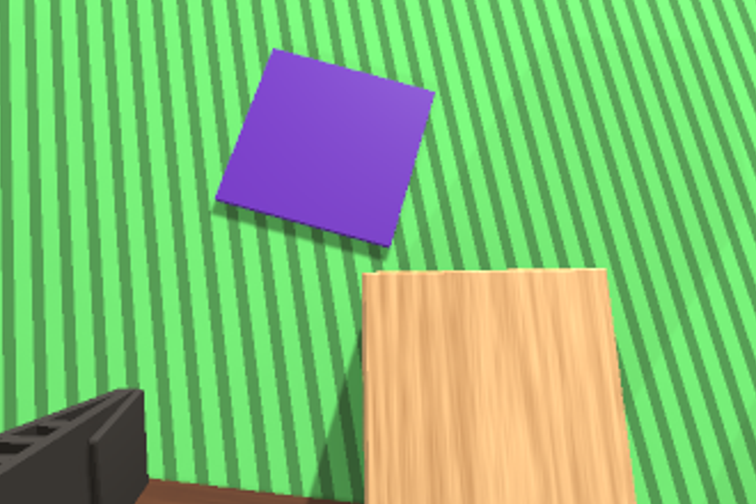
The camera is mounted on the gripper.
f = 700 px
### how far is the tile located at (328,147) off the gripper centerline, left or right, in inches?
Best guess: 1.6 in left.

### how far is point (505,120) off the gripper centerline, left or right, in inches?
Best guess: 0.8 in right.

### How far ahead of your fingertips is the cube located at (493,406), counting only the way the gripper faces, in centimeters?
Approximately 6.0 cm.

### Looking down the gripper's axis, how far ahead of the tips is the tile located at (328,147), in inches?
Estimated 6.1 in.

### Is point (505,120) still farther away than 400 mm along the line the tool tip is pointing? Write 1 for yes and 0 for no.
0

